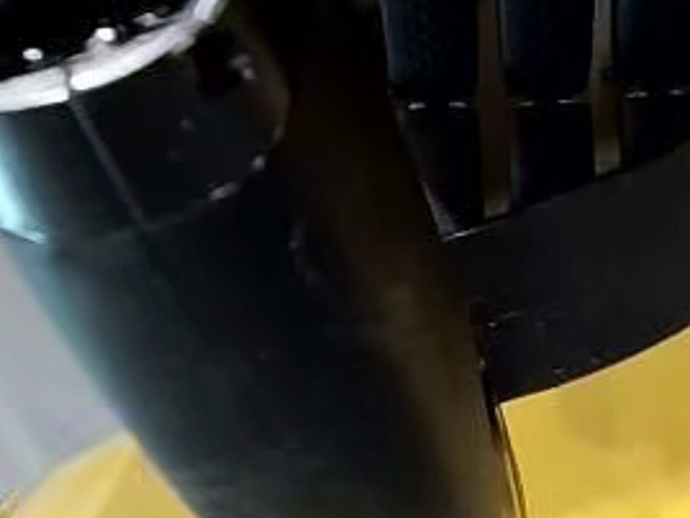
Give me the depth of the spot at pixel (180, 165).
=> 2.4 inches
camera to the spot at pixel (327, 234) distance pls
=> 2.5 inches
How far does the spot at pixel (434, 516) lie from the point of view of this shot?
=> 3.2 inches
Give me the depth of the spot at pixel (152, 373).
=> 2.8 inches
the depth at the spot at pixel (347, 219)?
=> 2.6 inches
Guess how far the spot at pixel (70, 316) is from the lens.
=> 2.8 inches
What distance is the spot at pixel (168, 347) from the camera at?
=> 2.7 inches
